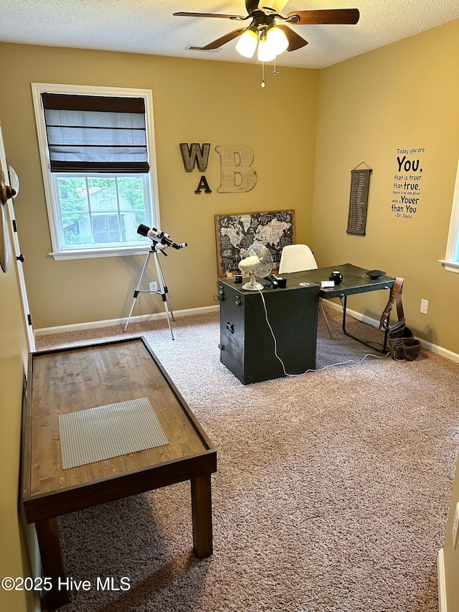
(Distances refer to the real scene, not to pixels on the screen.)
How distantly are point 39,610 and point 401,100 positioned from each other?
423cm

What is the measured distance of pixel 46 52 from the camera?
11.7 feet

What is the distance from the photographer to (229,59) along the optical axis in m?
4.09

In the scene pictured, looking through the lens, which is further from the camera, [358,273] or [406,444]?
[358,273]

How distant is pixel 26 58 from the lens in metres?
3.52

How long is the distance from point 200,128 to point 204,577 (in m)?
3.90

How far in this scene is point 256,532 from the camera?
1.85m

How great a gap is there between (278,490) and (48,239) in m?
3.12

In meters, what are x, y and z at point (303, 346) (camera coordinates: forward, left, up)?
(3.24, -0.57, -0.31)

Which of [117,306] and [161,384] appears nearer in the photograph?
[161,384]

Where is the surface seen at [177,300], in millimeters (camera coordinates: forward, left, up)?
(4617, 577, 56)

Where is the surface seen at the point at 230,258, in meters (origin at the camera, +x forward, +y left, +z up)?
(4.69, -0.01, 0.53)

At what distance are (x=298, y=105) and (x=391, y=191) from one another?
5.06 ft

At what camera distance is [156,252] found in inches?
165

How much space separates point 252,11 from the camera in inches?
93.2

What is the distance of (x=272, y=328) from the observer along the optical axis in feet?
10.0

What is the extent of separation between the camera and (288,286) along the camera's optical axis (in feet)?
10.2

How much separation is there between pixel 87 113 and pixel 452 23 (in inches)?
121

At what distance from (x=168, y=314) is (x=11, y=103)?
2283mm

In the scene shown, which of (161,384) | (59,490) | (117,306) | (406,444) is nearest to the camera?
(59,490)

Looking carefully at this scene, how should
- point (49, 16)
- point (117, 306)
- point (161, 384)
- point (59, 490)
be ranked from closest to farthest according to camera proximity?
point (59, 490) → point (161, 384) → point (49, 16) → point (117, 306)

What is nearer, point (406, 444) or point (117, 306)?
point (406, 444)

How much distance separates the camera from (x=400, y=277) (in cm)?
396
